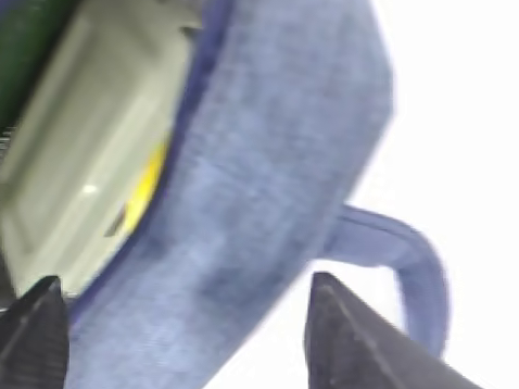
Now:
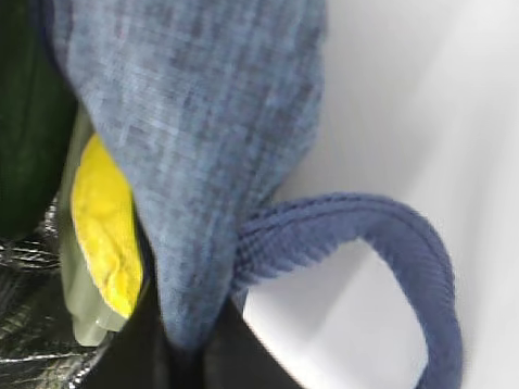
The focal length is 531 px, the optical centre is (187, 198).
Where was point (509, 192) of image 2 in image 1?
[394, 189]
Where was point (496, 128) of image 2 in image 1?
[389, 141]
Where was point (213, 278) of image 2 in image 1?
moved
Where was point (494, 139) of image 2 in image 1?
[387, 149]
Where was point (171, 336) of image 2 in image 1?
on the gripper
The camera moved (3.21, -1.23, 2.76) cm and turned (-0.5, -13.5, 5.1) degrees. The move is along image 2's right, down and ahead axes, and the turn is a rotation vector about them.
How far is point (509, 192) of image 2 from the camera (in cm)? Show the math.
Match in image 1: (394, 189)
Lens distortion: small
Without the rotation = (394, 189) rotated by (0.5, 13.5, -5.1) degrees = (554, 156)
Parallax in x = 554 - 509 = 45 px
Pixels from centre = 554 - 187 = 367 px
Depth = (focal length * move right - pixels from centre * move ahead) / parallax = (531 * 3.21 - 367 * 2.76) / 45 = (1704.51 - 1012.92) / 45 = 691.59 / 45 = 15.4 cm
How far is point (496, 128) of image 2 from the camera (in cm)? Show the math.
Match in image 1: (389, 141)
Lens distortion: small
Without the rotation = (389, 141) rotated by (0.5, 13.5, -5.1) degrees = (542, 102)
Parallax in x = 542 - 496 = 46 px
Pixels from centre = 542 - 187 = 355 px
Depth = (focal length * move right - pixels from centre * move ahead) / parallax = (531 * 3.21 - 355 * 2.76) / 46 = (1704.51 - 979.8) / 46 = 724.71 / 46 = 15.8 cm
